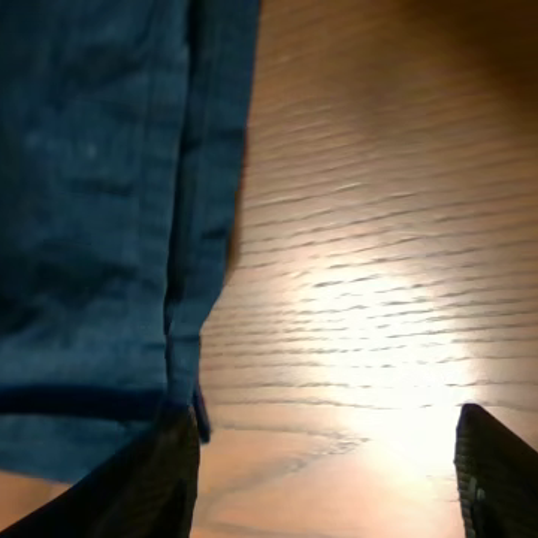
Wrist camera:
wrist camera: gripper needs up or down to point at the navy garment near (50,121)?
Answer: Up
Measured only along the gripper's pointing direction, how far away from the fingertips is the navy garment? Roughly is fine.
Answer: 0.11 m
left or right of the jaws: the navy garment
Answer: Left
